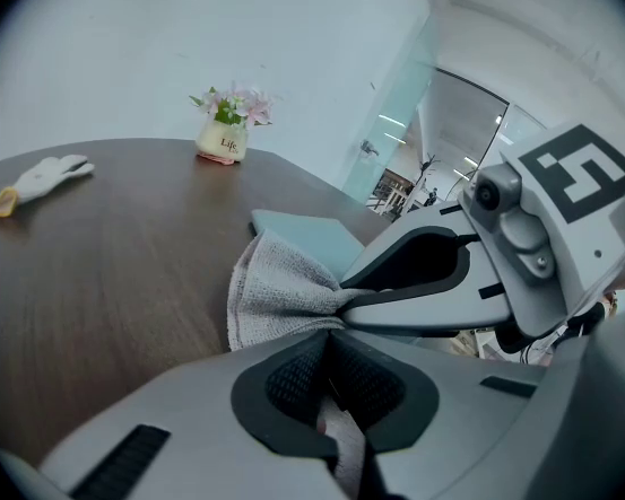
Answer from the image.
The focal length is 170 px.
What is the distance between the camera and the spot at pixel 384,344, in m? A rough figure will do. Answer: 0.08 m
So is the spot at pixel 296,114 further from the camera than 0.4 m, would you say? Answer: yes
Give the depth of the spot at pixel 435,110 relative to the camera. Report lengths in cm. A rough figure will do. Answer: 242 cm
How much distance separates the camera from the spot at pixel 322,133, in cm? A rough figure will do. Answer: 91 cm
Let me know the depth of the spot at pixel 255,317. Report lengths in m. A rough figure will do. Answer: 0.09 m
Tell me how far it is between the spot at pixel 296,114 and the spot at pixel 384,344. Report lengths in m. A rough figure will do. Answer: 0.95 m
